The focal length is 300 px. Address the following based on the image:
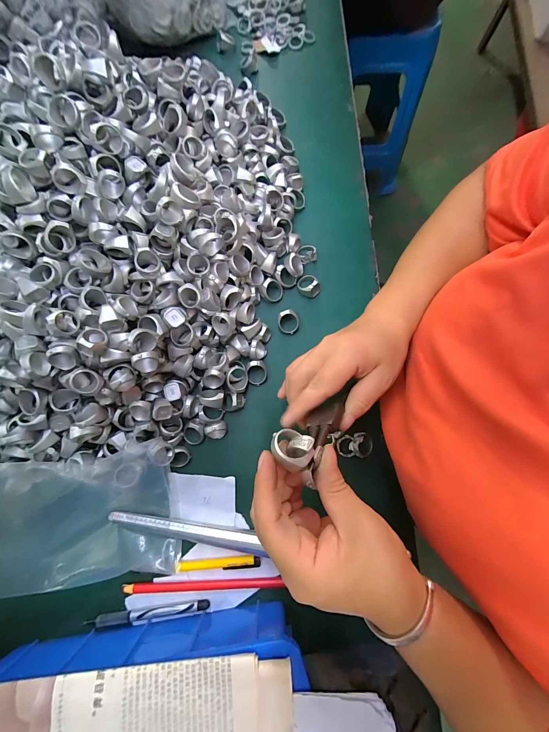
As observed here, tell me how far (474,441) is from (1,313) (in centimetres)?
39.3

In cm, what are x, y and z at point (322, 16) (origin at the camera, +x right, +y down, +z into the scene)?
(6.9, -50.2, 43.5)

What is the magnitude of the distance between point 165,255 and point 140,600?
359 millimetres

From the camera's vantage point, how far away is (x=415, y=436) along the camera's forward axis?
25.4cm

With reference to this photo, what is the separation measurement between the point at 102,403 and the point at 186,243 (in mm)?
183

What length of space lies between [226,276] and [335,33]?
417 mm

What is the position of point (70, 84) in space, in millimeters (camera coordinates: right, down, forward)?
(-202, -278, 297)

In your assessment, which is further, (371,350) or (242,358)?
(242,358)

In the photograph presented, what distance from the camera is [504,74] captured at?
1.09 m

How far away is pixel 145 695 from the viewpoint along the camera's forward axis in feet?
0.67

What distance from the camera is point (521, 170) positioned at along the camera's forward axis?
23.2cm

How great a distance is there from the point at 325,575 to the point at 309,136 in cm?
50.9

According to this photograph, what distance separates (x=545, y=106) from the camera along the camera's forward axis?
99.6 centimetres

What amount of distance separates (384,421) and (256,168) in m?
0.35

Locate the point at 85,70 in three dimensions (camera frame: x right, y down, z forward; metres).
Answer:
(-0.184, -0.286, 0.292)

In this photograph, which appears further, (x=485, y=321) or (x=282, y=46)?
(x=282, y=46)

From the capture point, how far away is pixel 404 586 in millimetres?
170

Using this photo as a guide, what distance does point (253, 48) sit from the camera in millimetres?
430

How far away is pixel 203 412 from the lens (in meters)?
0.33

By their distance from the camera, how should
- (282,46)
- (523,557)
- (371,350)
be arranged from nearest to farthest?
(523,557) → (371,350) → (282,46)

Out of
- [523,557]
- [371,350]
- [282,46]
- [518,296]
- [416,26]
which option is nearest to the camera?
[523,557]

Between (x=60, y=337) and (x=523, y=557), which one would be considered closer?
(x=523, y=557)

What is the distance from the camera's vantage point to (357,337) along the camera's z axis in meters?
0.25
